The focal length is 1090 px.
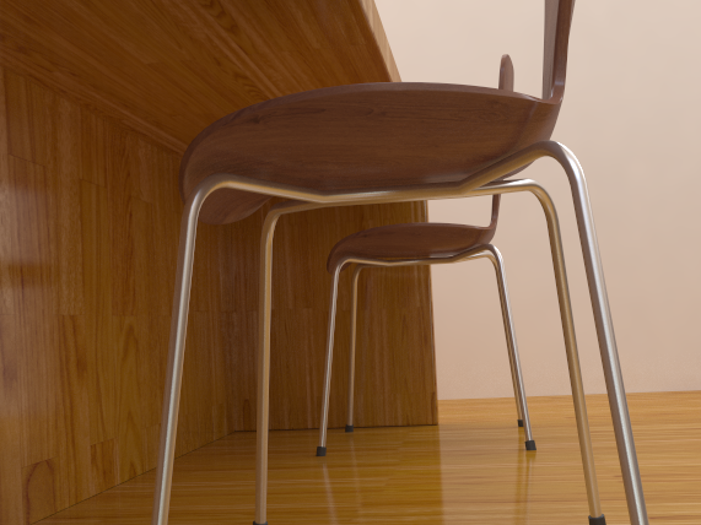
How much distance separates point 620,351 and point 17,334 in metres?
2.11

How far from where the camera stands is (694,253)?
3.05 m

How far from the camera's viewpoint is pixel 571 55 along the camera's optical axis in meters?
3.12

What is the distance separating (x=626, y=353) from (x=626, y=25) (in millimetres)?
917

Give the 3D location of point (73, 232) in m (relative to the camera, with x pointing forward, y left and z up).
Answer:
(1.51, 0.39, 0.04)

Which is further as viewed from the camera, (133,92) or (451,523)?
(133,92)

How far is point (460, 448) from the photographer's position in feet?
6.26

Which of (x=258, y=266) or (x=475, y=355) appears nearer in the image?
(x=258, y=266)

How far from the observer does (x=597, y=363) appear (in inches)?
121

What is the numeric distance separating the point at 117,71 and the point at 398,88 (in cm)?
68

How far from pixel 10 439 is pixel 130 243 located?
551 millimetres

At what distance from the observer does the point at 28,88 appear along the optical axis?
139 cm

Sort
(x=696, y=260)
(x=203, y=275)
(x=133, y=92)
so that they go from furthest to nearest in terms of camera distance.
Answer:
(x=696, y=260)
(x=203, y=275)
(x=133, y=92)

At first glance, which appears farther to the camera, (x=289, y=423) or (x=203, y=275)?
(x=289, y=423)

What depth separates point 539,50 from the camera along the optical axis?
3.13 metres

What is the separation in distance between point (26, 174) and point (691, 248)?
216 centimetres

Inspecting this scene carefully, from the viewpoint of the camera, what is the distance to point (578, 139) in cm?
310

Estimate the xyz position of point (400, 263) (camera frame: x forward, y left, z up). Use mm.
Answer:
(2072, -95, -2)

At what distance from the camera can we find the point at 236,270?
242 centimetres

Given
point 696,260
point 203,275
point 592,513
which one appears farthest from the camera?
point 696,260

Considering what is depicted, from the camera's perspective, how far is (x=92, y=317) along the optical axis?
1.56m

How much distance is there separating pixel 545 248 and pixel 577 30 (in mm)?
620

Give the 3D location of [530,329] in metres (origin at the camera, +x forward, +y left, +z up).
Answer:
(3.09, -0.51, -0.19)
